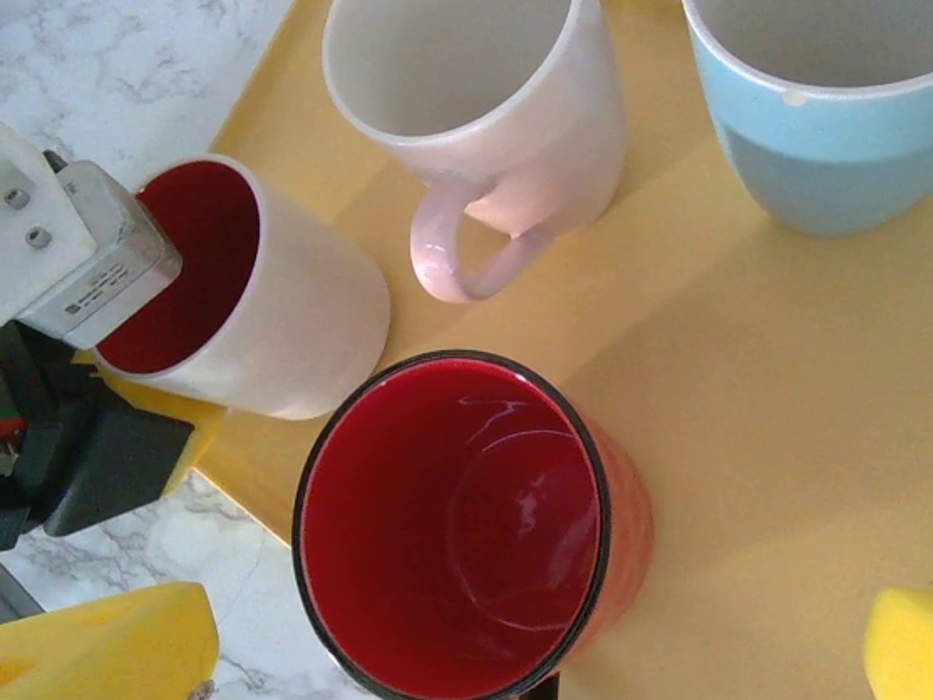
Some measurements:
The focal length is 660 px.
With respect to the image's vertical axis, is the tipped white cup at 285,319 displaced down or up from the red mug at 453,530?
up

If the robot picked up the tipped white cup at 285,319, would it need to carry it left or right to reach the red mug at 453,530?
right

Determine if the red mug at 453,530 sits right or left of the yellow tray at 786,394 in the picture.
left

I need the image direction: is the yellow tray at 786,394 up or down from the red mug at 453,530 in this shot?
up

